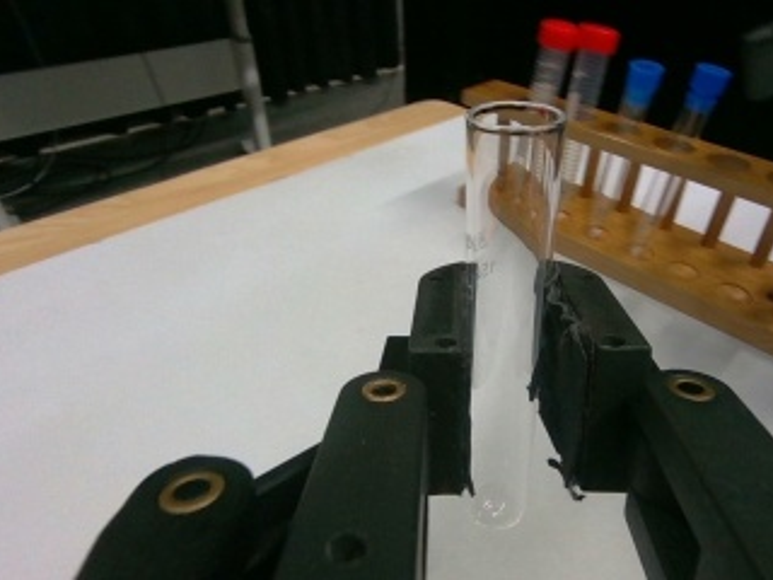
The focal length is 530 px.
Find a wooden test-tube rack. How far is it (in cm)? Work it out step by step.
Location: (764, 300)
Opposite edges: (669, 303), (741, 152)
Size in the image = sqrt((741 - 669)**2 + (303 - 152)**2) = 167 px
Real size ~ 9.0 cm
Depth = focal length * real size / size in the image = 530 * 9.0 / 167 = 28.6 cm
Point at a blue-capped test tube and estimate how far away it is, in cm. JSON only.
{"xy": [711, 78], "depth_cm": 25.4}
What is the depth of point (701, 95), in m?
0.260
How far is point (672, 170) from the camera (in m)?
0.275
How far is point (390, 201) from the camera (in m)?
0.393
